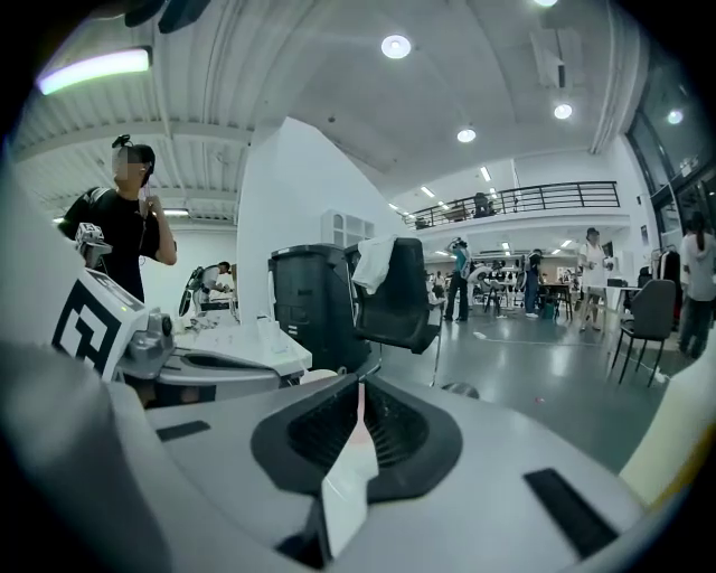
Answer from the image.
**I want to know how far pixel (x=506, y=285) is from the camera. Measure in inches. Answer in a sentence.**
Pixel (x=506, y=285) appears at a camera distance of 151.2 inches.

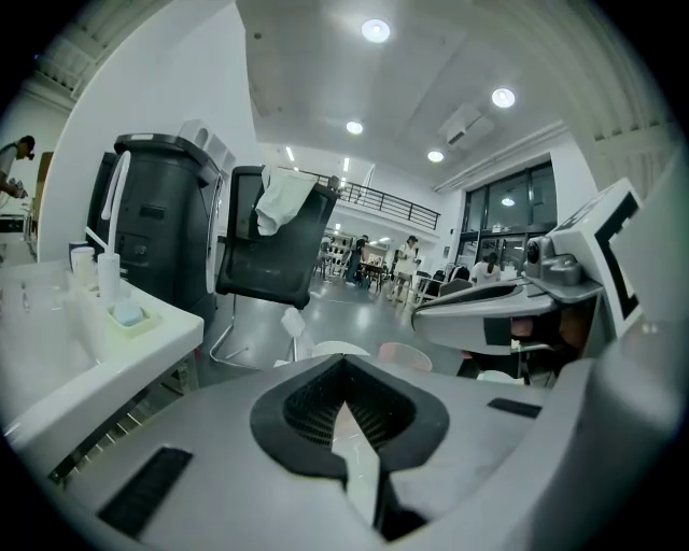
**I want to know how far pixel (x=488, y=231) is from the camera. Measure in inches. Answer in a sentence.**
Pixel (x=488, y=231) appears at a camera distance of 153.5 inches.

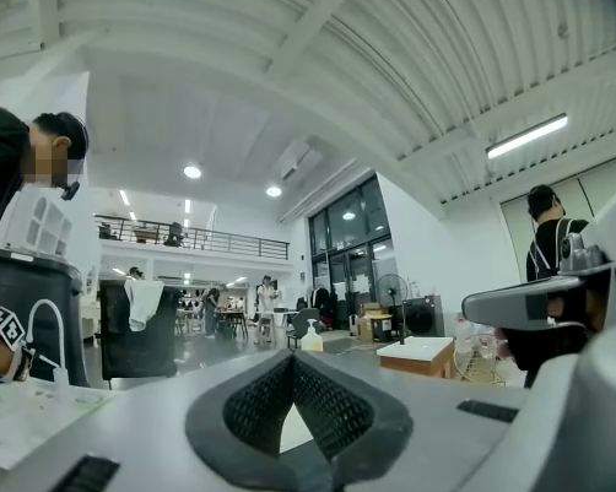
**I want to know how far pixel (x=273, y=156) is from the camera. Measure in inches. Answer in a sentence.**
Pixel (x=273, y=156) appears at a camera distance of 209.5 inches.

